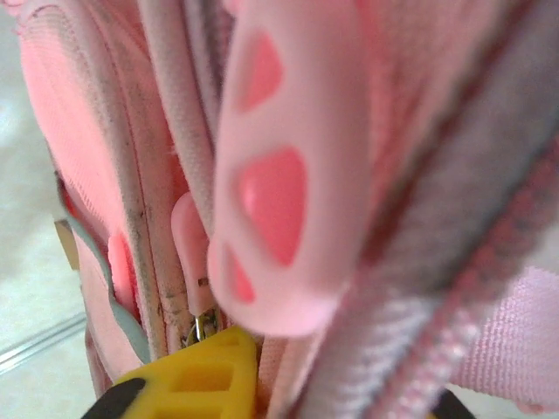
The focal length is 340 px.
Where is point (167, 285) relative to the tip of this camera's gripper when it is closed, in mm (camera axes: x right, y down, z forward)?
(-36, -13, 15)

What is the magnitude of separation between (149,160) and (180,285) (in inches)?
1.55

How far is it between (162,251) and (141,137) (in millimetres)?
36

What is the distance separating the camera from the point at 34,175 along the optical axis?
0.469 m

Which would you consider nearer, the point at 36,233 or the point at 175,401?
the point at 175,401

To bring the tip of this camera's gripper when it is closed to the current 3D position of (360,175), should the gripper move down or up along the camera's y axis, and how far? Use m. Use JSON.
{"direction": "up", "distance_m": 0.041}

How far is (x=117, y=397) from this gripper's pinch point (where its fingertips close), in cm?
4.5

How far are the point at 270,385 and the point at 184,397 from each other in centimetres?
1.5

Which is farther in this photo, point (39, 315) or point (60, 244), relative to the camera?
point (39, 315)

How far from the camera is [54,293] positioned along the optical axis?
2.260ft

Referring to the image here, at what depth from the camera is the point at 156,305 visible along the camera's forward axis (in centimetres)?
11.2

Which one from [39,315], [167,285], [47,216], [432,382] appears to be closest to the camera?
[432,382]

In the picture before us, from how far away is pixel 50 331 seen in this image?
77.3cm

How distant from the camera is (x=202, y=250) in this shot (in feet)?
0.318

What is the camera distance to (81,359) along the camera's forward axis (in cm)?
78.0

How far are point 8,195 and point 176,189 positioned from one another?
0.496 meters

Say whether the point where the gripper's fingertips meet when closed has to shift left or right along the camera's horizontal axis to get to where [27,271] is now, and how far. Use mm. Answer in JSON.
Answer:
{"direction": "left", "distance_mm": 438}

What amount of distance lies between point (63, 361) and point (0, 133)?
58.5 cm

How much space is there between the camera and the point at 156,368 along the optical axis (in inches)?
2.66

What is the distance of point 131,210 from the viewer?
0.107 metres

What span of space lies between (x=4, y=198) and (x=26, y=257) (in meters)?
0.146

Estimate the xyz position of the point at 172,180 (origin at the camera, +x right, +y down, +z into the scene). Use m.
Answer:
(-0.032, -0.010, 0.104)

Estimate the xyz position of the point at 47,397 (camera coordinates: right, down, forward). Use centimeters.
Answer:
(-48.7, 39.0, 71.6)

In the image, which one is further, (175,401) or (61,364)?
(61,364)

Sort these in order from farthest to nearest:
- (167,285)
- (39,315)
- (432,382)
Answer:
(39,315), (167,285), (432,382)

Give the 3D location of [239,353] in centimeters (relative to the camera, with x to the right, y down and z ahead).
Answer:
(-0.9, 3.0, 7.4)

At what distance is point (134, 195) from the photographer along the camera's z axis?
0.107 meters
